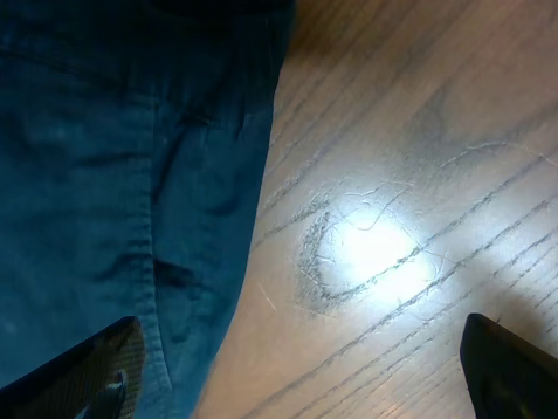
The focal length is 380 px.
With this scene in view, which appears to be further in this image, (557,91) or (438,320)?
(438,320)

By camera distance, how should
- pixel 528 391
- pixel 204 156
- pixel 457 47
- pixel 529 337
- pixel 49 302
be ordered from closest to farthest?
pixel 528 391, pixel 457 47, pixel 204 156, pixel 529 337, pixel 49 302

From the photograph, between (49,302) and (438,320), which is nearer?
(438,320)

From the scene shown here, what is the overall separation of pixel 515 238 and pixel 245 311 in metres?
0.145

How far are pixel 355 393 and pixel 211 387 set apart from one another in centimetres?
8.9

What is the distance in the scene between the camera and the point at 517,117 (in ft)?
0.516

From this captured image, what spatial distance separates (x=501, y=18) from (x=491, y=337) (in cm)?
12.9

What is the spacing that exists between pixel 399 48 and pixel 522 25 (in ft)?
0.158

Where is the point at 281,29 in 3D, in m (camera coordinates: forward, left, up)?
(0.156, -0.001, 0.074)

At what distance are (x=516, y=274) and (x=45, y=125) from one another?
0.241 meters

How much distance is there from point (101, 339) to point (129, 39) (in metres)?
0.129

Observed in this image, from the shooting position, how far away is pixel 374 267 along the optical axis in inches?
7.61

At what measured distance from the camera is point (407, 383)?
220 mm

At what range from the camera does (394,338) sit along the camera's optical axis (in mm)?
209

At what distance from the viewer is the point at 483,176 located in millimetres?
169

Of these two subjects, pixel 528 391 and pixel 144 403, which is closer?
pixel 528 391

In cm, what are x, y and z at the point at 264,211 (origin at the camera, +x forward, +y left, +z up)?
(18.9, 0.7, -0.1)

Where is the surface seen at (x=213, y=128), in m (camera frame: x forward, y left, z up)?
(0.172, 0.029, 0.037)

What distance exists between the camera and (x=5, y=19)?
0.163 m

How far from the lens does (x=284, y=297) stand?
0.207m

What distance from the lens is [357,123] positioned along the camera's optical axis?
0.167 meters

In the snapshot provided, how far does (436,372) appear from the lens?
0.215 meters

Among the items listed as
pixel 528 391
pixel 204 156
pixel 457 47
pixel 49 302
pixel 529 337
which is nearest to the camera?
pixel 528 391
